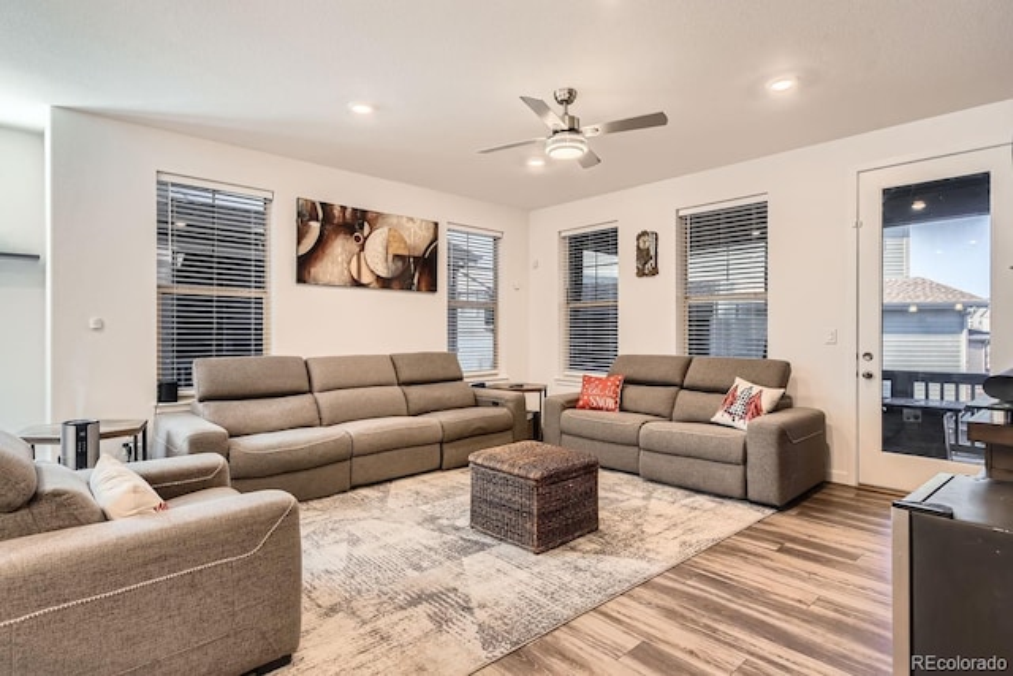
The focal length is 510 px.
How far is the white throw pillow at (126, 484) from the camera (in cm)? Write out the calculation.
Endpoints: (100, 455), (157, 512)
Actual size: about 27.6 cm
Size in the image = sqrt((157 - 100)^2 + (512 - 455)^2) = 81 px
Distance from the camera = focal length * actual size / size in the image = 510 * 27.6 / 81 = 173.8 cm
